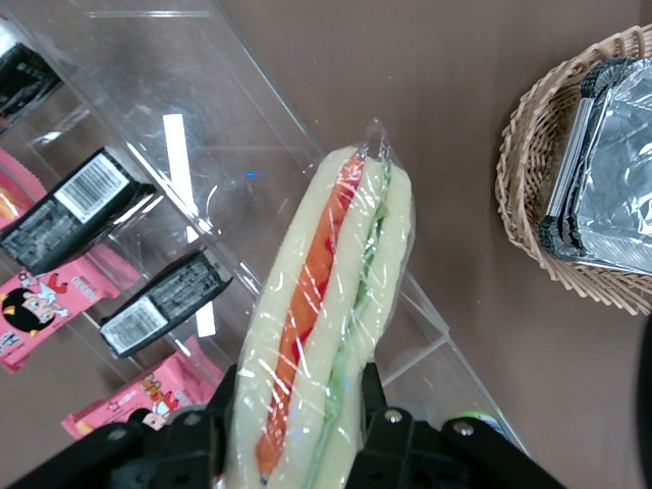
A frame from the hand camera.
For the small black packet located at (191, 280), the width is 2.7 cm.
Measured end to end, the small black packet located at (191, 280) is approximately 7.4 cm.
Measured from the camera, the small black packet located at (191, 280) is 21.3 cm away.
